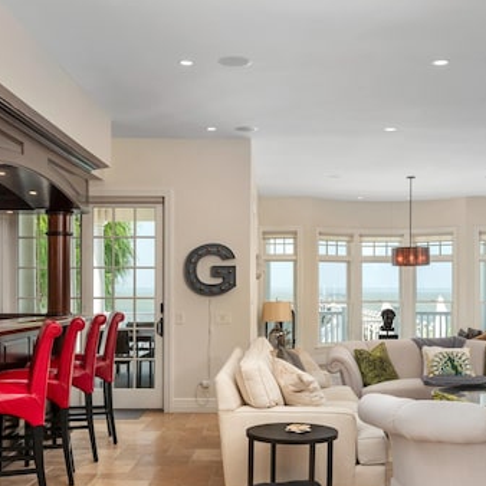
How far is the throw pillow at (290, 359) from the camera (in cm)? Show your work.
Endpoints: (276, 352), (305, 368)
Actual span ~ 28.0 cm
Apparent span = sqrt((305 - 276)**2 + (368 - 352)**2) = 33 px
Focal length ~ 720 px
Distance from the camera = focal length * actual span / apparent span = 720 * 28.0 / 33 = 610.9 cm
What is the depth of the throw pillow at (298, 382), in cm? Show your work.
Endpoints: (273, 358), (324, 402)
Actual span ~ 41.1 cm
Apparent span = sqrt((324 - 273)**2 + (402 - 358)**2) = 67 px
Distance from the camera = focal length * actual span / apparent span = 720 * 41.1 / 67 = 441.7 cm
